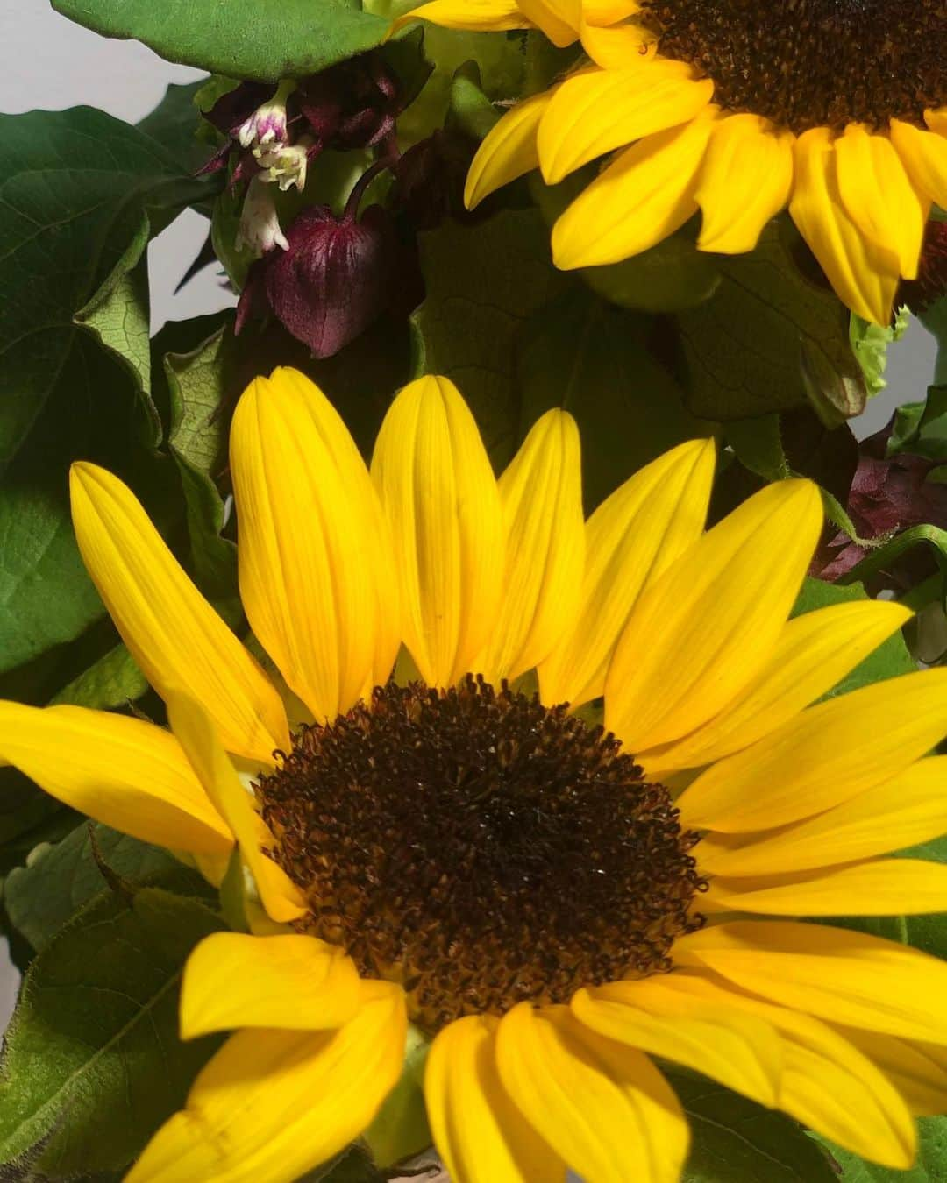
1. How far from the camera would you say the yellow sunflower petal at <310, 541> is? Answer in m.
0.309
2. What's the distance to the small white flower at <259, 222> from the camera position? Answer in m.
0.345
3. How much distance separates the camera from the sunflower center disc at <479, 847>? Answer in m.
0.309
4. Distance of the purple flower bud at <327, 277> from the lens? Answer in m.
0.341
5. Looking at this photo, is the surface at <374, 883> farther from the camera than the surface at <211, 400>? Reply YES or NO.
NO.
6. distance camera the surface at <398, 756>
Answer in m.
0.318
